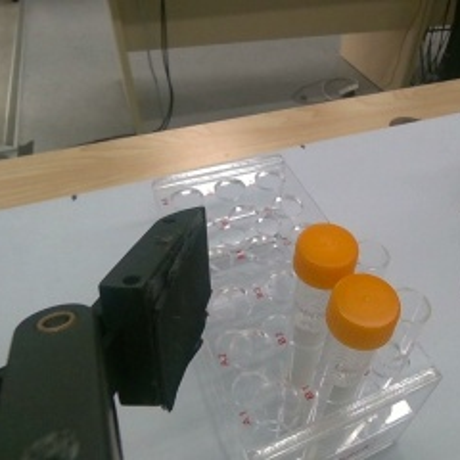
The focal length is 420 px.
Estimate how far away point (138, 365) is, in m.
0.07
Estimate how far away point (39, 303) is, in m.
0.25
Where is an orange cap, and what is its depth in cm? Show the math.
Position in the image: (365, 301)
Edge pixels: (347, 343), (379, 278)
Apparent span = sqrt((379 - 347)^2 + (343 - 278)^2) = 72 px
Actual span ≈ 2.2 cm
Distance = focal length * actual span / apparent span = 420 * 2.2 / 72 = 12.8 cm
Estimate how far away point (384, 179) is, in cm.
36.5
